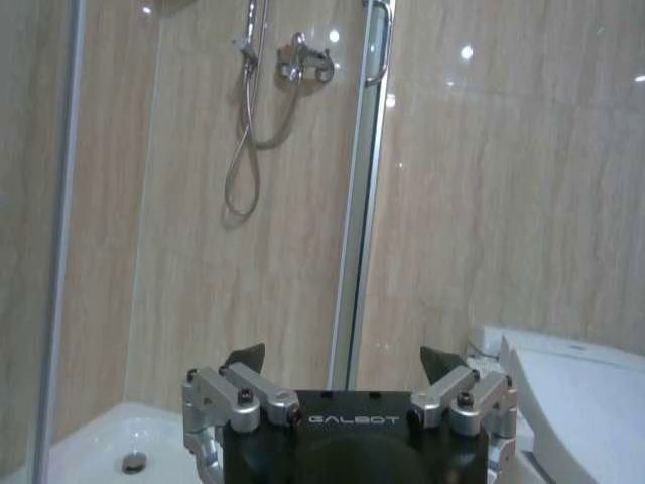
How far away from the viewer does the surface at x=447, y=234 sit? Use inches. approximately 45.9 in
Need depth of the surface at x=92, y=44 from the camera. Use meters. approximately 0.953 m
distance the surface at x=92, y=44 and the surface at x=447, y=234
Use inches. approximately 47.2 in
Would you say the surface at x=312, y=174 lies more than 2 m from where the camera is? no
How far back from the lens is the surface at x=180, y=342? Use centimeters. approximately 122.0 cm
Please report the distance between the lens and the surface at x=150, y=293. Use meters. approximately 1.230 m
